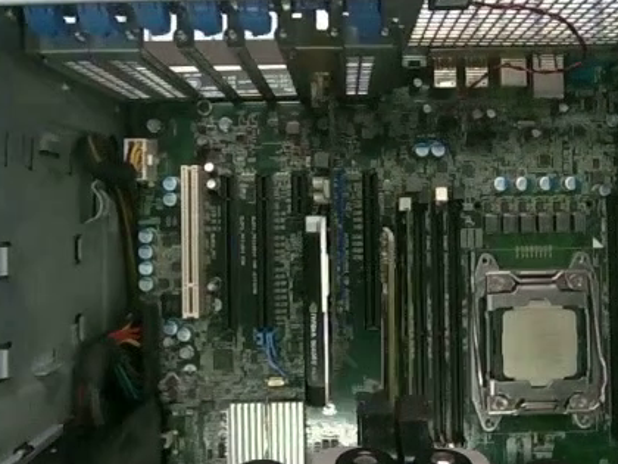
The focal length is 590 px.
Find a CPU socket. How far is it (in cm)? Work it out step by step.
Location: (539, 364)
Endpoints: (532, 270), (541, 413)
Span in pixels = √((541 - 532)² + (413 - 270)²) = 143 px
Actual span ≈ 8.2 cm
Distance = focal length · actual span / span in pixels = 590 · 8.2 / 143 = 33.8 cm
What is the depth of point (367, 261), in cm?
33.3
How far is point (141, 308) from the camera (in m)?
0.324
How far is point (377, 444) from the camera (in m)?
0.132
